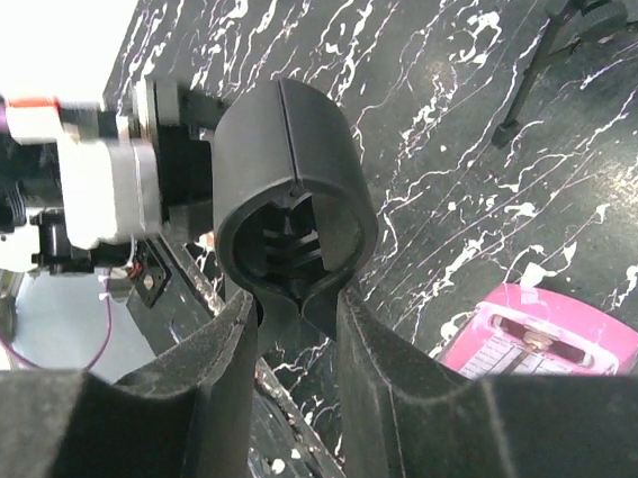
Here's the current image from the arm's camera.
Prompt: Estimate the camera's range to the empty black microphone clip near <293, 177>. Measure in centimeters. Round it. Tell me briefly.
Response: Approximately 10 cm.

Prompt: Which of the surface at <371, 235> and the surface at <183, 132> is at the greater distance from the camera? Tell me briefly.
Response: The more distant is the surface at <183, 132>.

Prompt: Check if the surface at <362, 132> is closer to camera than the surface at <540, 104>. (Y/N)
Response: N.

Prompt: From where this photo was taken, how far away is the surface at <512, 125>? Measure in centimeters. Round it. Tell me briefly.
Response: Close to 32 cm.

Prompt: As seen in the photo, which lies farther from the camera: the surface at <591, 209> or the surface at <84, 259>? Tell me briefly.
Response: Farther: the surface at <84, 259>

